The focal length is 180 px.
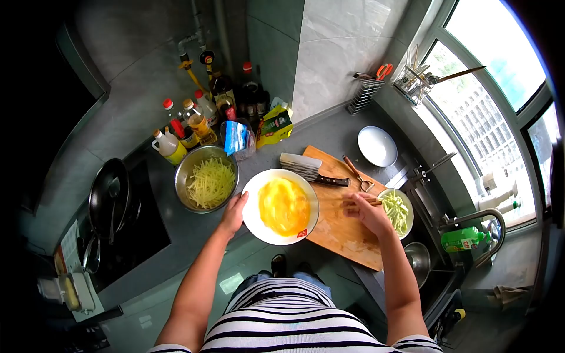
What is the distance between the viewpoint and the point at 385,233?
37.4cm

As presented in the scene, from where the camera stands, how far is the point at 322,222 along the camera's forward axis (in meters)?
0.62

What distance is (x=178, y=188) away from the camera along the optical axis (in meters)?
0.54

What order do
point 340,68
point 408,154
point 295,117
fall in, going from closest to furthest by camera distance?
point 340,68 < point 295,117 < point 408,154

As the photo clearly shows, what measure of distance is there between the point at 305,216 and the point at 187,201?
1.345ft

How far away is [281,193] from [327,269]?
3.316 ft

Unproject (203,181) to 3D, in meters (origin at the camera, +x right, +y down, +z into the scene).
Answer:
(-0.310, -0.006, 0.607)

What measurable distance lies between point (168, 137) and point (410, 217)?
96.6 centimetres

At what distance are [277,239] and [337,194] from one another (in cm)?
31.4

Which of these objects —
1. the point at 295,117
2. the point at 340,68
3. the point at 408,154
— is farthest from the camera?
the point at 408,154

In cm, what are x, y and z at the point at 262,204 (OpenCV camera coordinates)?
(-6.8, 5.7, 47.0)

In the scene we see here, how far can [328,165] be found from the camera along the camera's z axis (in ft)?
2.25

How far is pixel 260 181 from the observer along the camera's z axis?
484 millimetres

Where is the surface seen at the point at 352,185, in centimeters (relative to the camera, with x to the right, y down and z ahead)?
(24.2, 0.9, 66.5)

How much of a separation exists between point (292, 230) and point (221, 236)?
179 mm

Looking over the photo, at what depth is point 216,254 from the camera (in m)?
0.36

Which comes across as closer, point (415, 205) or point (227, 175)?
point (227, 175)

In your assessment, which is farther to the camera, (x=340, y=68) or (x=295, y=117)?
(x=295, y=117)

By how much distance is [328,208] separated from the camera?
0.64m

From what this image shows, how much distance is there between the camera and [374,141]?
710 millimetres

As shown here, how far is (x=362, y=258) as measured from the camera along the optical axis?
0.58 metres

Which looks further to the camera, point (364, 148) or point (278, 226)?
point (364, 148)

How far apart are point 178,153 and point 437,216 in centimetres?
119.7
